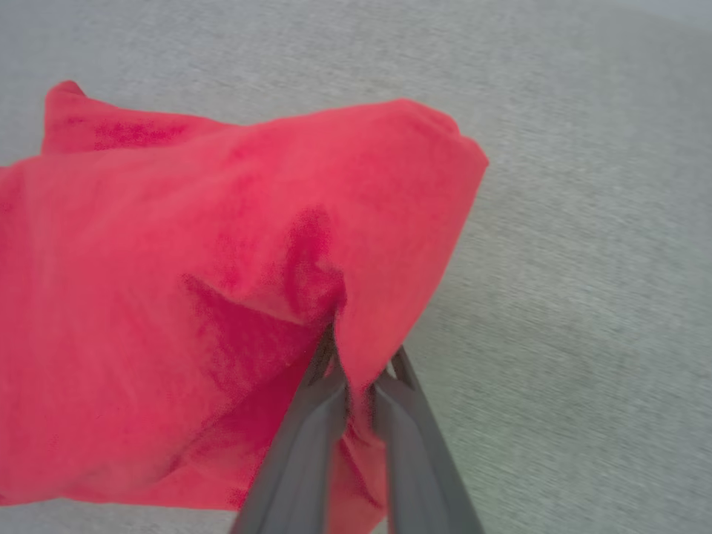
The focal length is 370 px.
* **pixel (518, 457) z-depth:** 14.4 cm.
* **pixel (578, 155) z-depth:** 17.6 cm.
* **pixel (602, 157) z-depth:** 17.5 cm.
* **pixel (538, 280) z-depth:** 15.9 cm.
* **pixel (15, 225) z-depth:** 15.0 cm.
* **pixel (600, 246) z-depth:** 16.3 cm.
